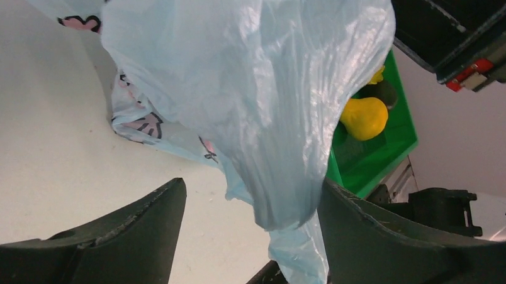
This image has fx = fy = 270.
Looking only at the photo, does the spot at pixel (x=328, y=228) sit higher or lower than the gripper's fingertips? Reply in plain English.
The spot at pixel (x=328, y=228) is lower in the photo.
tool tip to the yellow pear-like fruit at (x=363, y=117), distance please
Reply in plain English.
That's about 13.6 inches.
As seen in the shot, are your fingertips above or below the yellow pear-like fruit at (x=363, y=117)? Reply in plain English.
The fingertips appear below the yellow pear-like fruit at (x=363, y=117) in the shot.
